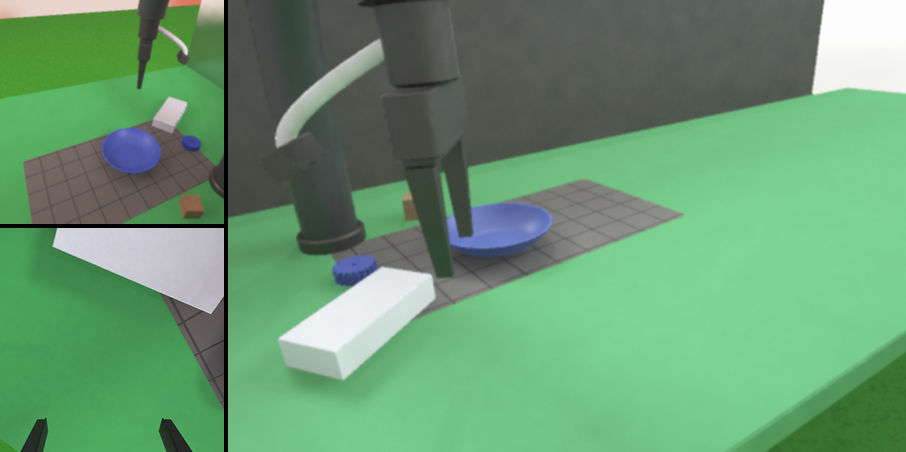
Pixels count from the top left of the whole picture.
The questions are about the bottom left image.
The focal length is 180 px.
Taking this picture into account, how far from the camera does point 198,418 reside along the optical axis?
0.278 metres

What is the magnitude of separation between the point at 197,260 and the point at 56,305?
0.130 meters

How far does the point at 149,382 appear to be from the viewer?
0.786 ft

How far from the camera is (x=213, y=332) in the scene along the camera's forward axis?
21.1 cm

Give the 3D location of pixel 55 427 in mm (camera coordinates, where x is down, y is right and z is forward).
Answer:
(133, -86, 269)

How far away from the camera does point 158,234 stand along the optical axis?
0.438 feet

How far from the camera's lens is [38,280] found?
0.558 ft

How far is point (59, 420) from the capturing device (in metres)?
0.262

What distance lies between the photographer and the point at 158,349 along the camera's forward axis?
217 millimetres

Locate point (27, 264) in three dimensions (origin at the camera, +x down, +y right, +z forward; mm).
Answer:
(-70, -78, 163)

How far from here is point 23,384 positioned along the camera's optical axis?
22.7 cm

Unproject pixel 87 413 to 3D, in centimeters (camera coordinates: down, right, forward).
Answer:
(10.5, -3.5, 25.9)

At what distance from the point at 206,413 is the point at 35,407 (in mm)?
245

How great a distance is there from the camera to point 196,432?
0.293 m

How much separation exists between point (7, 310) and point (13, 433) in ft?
0.660

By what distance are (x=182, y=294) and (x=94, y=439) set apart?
251mm

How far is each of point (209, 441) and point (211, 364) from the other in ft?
0.514

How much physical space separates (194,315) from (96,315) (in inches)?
4.11
